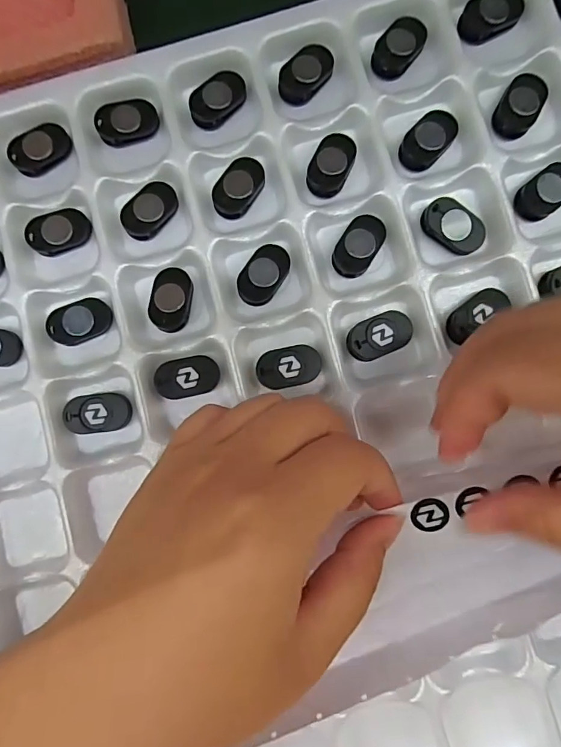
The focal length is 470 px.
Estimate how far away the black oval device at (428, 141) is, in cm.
21.2
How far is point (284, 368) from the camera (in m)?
0.20
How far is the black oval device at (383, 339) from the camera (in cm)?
20.8
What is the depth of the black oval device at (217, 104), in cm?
21.9
